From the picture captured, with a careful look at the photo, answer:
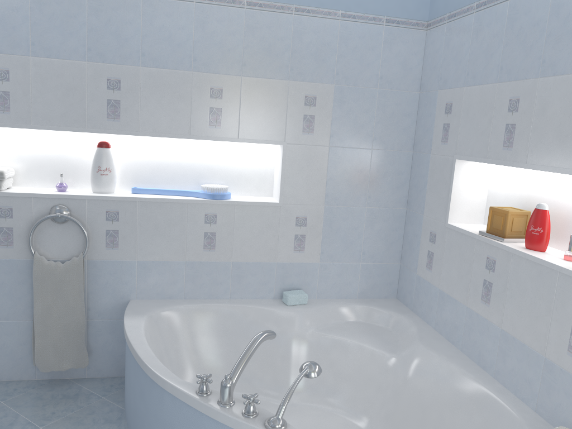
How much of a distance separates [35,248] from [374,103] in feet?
6.40

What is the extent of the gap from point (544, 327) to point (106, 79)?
2217mm

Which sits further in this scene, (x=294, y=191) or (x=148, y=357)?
(x=294, y=191)

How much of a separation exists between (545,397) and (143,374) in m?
1.54

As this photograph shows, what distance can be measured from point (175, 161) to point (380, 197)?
1189 mm

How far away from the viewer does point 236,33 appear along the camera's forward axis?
2538mm

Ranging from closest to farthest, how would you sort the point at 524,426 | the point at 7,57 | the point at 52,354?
the point at 524,426 < the point at 7,57 < the point at 52,354

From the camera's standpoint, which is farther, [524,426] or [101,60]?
[101,60]

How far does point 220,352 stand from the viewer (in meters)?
2.65

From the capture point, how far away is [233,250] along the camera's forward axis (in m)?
2.74

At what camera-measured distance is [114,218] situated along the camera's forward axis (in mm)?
2579

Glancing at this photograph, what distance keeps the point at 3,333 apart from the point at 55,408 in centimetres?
50

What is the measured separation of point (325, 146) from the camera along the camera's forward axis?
8.99ft

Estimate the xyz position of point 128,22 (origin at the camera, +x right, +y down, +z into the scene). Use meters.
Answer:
(-0.77, -0.94, 2.43)

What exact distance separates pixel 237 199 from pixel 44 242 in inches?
39.7

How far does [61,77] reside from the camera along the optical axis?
241 centimetres

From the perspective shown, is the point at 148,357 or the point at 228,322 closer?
the point at 148,357

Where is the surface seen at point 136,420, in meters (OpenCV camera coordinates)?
(-0.65, 0.90, 2.15)

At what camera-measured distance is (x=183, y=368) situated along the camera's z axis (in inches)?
101

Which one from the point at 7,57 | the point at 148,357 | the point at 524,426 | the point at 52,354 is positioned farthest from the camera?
the point at 52,354

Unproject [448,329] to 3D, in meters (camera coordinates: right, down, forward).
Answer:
(0.80, 0.56, 2.42)

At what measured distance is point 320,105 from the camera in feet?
8.84

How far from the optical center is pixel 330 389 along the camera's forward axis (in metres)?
2.55
